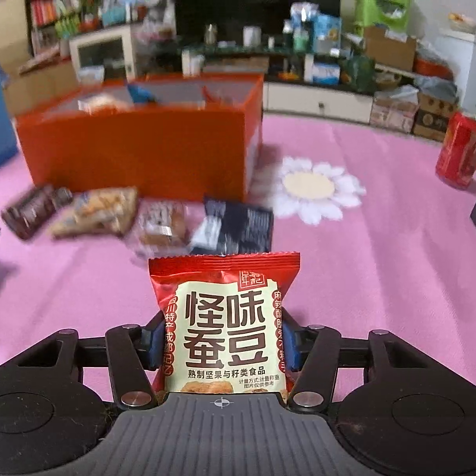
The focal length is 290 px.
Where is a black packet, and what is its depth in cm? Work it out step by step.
Pixel: (246, 227)
Edges: (200, 225), (271, 231)
Size in the image = sqrt((271 - 200)^2 + (231 - 225)^2) = 71 px
True size: about 6.1 cm
Distance = focal length * true size / size in the image = 290 * 6.1 / 71 = 24.9 cm
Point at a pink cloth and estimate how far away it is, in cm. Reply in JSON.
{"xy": [405, 264], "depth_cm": 23.0}
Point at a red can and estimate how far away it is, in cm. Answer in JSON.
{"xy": [462, 151], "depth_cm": 30.1}
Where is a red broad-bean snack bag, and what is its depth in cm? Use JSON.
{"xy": [220, 304], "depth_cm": 12.2}
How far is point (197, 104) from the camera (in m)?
0.382
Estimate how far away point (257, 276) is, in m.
0.132
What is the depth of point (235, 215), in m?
0.253
